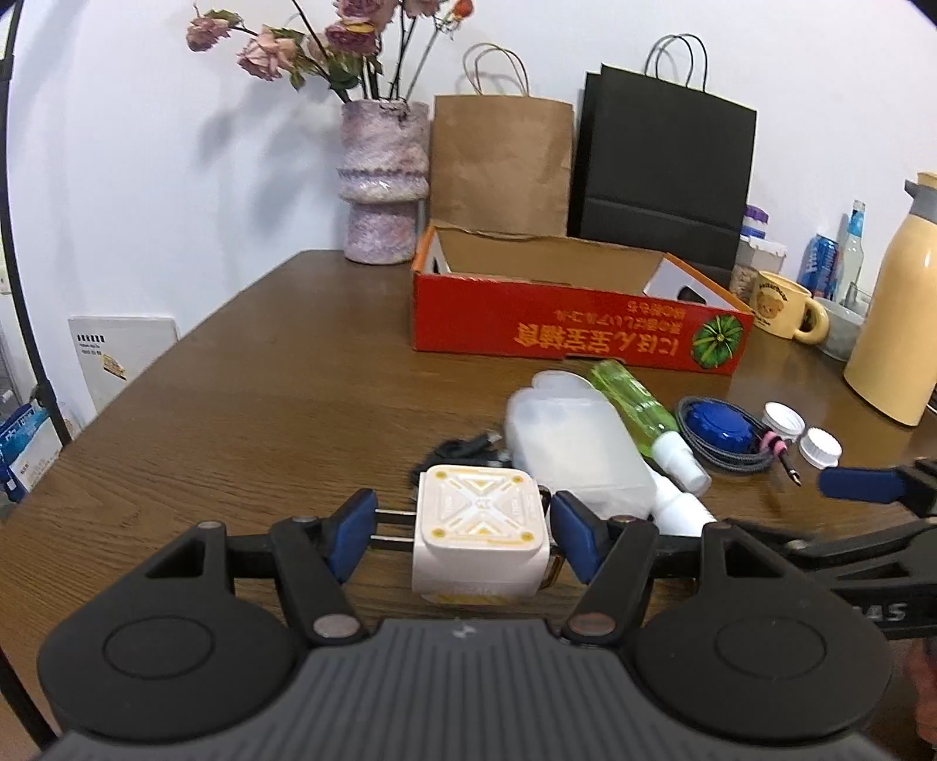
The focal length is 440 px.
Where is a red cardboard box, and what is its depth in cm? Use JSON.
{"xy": [486, 291], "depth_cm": 34.5}
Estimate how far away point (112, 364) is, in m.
0.845
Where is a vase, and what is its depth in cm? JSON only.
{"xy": [385, 136], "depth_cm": 49.8}
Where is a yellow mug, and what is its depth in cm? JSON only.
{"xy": [779, 302], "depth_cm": 50.8}
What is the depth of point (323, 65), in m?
0.454
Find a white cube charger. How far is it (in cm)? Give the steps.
Position in the image: (479, 532)
Opposite edges: (414, 528), (548, 535)
Size in pixels = sqrt((548 - 414)^2 + (535 - 528)^2) = 134 px
Real size ≈ 4.0 cm
Depth = focal length * real size / size in pixels = 440 * 4.0 / 134 = 13.1 cm
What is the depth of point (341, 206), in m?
0.670
